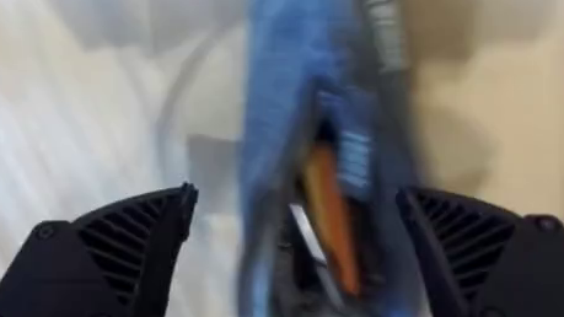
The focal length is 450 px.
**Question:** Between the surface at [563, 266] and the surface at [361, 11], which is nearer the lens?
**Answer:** The surface at [563, 266]

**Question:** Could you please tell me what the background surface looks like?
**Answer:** It is a pale surface, whitish on the left and more beige on the right, with some soft grey shadows.

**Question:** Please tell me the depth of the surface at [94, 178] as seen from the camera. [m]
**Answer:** 0.314 m

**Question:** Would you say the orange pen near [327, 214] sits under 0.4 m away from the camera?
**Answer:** Yes

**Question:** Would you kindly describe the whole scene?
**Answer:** A long blue item that looks like a soft pouch runs down the middle of the view, with a dark opening that shows slim orange and whitish objects. Two black, ridged gripper fingers reach in from the lower left and lower right. The picture is quite blurry, and the background is pale.

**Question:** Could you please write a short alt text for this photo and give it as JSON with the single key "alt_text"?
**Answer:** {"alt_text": "Blurry close-up of a blue pouch-like item with an opening showing slim orange and whitish objects, between two black gripper fingers"}

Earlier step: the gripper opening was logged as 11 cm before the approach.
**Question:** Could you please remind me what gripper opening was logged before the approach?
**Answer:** The gripper opening was logged as 11 cm.

